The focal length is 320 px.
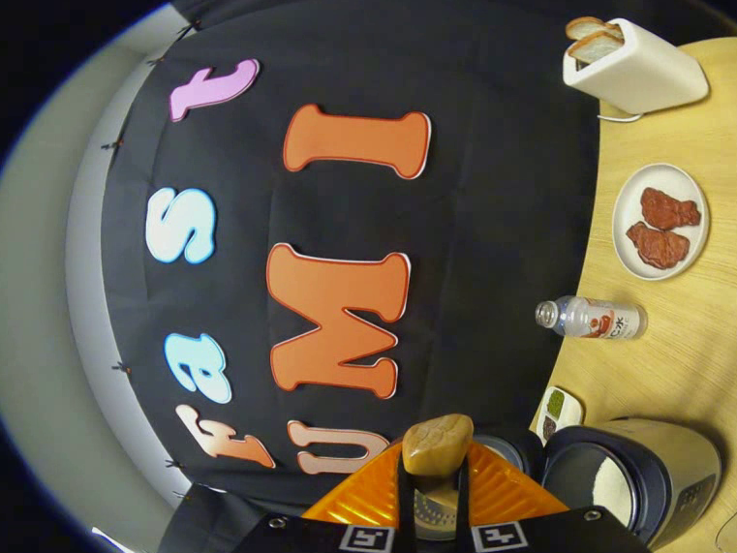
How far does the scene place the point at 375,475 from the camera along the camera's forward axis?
0.315 ft

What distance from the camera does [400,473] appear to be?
0.319ft

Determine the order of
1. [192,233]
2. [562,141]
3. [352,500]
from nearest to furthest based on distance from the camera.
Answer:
1. [352,500]
2. [562,141]
3. [192,233]

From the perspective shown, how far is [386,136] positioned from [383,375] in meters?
0.59

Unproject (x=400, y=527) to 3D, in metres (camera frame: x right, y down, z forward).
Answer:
(0.004, 0.084, 0.062)

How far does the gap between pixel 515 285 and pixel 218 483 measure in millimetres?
1350

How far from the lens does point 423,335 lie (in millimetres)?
649

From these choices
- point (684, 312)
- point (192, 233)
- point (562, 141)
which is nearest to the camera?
point (684, 312)

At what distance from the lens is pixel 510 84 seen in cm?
50.6

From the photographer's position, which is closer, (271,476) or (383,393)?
(383,393)

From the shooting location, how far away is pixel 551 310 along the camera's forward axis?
367 mm

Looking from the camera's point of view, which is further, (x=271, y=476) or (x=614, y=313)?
(x=271, y=476)

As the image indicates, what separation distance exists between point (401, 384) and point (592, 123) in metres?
0.85

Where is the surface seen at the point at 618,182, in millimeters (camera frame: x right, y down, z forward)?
(466, -228, 425)

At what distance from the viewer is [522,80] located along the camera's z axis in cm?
49.8

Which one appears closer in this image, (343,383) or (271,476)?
(343,383)

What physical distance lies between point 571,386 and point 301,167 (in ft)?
2.64

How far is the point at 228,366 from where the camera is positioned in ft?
2.37

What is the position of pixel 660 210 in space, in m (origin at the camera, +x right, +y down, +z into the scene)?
(0.429, -0.133, 0.298)

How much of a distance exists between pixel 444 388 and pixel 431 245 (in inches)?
15.21

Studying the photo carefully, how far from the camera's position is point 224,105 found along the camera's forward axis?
0.58 m

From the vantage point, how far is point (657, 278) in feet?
0.98

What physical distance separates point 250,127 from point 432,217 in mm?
480
